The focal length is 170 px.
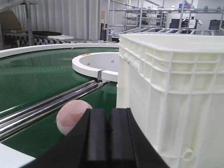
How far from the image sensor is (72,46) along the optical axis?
1561 millimetres

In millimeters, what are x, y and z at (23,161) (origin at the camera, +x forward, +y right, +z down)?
(275, -130, 133)

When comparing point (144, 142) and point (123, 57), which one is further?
point (123, 57)

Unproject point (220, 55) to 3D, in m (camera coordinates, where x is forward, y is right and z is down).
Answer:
(0.189, 0.123, -0.023)

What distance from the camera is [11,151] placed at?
0.293 m

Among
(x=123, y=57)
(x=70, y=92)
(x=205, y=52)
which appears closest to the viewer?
(x=205, y=52)

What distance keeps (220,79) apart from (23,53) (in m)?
1.354

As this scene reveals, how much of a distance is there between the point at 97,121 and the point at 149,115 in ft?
0.525

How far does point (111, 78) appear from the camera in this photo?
74.4 cm

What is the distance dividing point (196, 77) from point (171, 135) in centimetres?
8.2

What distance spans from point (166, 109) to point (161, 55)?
0.220ft

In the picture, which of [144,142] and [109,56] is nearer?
[144,142]

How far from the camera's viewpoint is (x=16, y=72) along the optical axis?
2.772 ft

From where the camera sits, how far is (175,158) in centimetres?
23.0

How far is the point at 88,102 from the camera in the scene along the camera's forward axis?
0.572m

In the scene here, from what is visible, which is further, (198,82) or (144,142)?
(198,82)

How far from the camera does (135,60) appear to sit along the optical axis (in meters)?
0.308

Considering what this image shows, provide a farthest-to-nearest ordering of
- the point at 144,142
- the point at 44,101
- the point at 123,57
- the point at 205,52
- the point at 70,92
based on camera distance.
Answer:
the point at 70,92, the point at 44,101, the point at 123,57, the point at 205,52, the point at 144,142

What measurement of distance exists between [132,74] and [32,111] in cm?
31.9

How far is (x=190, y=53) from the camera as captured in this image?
0.190 meters

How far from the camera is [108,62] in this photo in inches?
46.62

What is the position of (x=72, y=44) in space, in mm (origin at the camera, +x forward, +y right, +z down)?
(1576, -306, -284)

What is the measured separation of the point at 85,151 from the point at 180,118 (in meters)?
0.174
